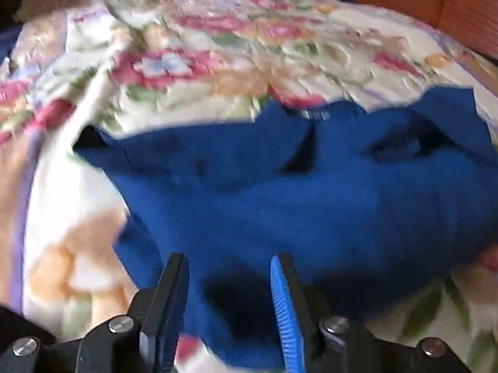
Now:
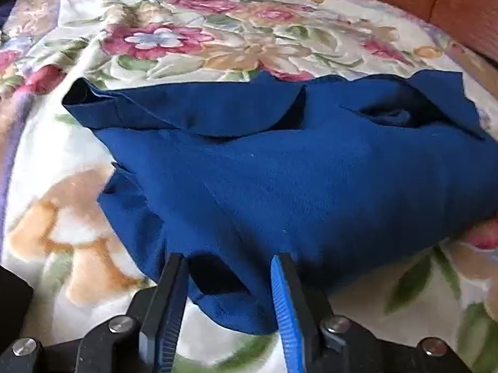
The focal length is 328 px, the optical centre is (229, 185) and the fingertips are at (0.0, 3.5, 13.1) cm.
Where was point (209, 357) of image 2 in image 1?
out of view
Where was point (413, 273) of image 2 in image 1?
[423, 308]
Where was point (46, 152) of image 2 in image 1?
[59, 196]
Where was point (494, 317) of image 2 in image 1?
out of view
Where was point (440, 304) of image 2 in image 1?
[450, 335]
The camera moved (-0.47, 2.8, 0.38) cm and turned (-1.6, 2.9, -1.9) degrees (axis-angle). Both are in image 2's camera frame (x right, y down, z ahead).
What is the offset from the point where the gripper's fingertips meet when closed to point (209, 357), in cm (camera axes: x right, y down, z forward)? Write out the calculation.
Match in image 1: out of view, so can't triangulate
Estimated depth ≈ 17.9 cm
Right of the camera ≈ -1.2 cm
Down from the camera ≈ 10.5 cm
Offset = (right, down, depth) − fingertips = (-1.2, 10.5, 17.9) − (0.0, 3.5, 13.1) = (-1.2, 7.0, 4.8) cm
Between the fingers? no
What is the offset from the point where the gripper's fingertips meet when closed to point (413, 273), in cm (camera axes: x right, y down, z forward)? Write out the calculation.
Match in image 1: (423, 308)
Lens distortion: too large to triangulate
Estimated depth ≈ 24.4 cm
Right of the camera ≈ 15.9 cm
Down from the camera ≈ 7.6 cm
Offset = (right, down, depth) − fingertips = (15.9, 7.6, 24.4) − (0.0, 3.5, 13.1) = (15.9, 4.1, 11.3) cm
Between the fingers? no
